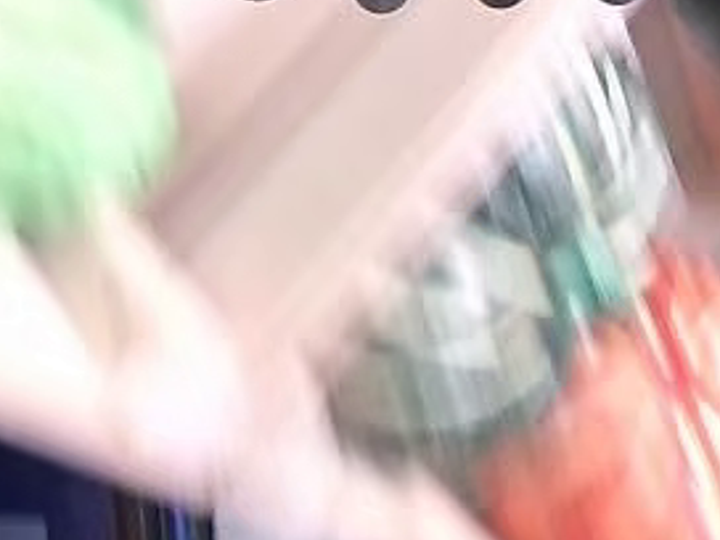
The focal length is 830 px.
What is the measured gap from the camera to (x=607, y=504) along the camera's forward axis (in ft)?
1.566

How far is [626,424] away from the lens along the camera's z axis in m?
0.468

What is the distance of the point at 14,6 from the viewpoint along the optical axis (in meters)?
0.209

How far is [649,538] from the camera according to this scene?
483 millimetres

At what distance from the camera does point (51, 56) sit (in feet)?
0.723

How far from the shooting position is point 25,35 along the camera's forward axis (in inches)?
8.40

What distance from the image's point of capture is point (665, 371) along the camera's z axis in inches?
18.14
